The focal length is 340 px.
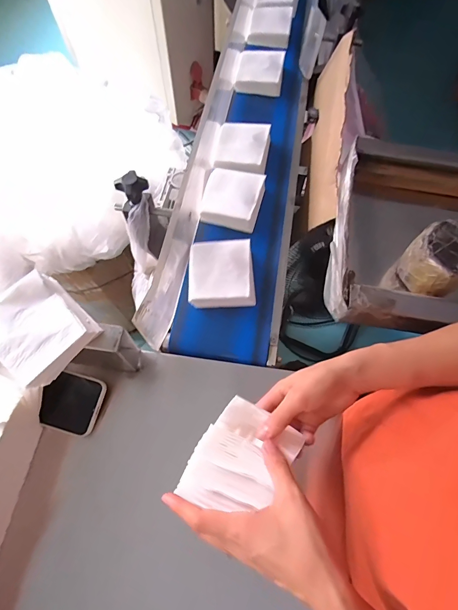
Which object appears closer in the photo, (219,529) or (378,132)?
(219,529)

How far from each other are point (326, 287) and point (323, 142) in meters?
0.282

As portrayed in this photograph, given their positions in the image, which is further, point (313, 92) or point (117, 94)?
point (117, 94)

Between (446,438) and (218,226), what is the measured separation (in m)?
0.445

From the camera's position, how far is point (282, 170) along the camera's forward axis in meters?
0.656

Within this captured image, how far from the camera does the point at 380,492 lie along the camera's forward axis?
297 millimetres

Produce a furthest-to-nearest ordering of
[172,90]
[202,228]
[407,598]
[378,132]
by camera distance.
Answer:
[378,132]
[172,90]
[202,228]
[407,598]

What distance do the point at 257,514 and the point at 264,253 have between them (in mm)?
373

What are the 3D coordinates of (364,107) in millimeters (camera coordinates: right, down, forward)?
(794, -1157, 2040)

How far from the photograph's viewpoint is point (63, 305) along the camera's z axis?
0.381 meters

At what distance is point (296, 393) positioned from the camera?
0.373m

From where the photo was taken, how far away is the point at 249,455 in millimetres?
367

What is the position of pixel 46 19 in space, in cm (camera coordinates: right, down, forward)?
(-94.0, -147.3, 182.6)

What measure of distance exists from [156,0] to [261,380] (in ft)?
5.209

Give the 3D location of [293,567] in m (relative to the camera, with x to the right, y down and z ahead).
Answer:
(0.054, 0.222, 0.286)

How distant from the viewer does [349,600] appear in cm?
26.9

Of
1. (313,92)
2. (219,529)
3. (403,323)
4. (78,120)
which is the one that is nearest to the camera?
(219,529)

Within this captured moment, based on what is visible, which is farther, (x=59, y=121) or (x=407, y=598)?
(x=59, y=121)

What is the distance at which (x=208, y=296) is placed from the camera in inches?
19.85

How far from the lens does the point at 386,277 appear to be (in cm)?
54.4

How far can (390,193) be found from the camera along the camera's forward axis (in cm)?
60.7

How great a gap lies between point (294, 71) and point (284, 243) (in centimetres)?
45.8

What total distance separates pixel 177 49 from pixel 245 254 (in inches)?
58.21
